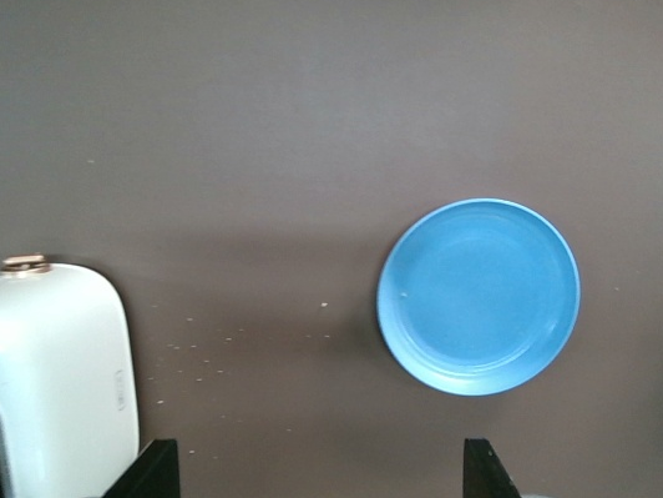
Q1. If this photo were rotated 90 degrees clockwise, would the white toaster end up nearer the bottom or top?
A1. top

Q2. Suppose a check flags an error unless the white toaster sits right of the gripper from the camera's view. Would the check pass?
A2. no

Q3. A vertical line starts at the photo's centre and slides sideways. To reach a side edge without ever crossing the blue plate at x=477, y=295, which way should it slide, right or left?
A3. left

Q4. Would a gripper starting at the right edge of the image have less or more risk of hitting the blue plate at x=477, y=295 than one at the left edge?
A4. more

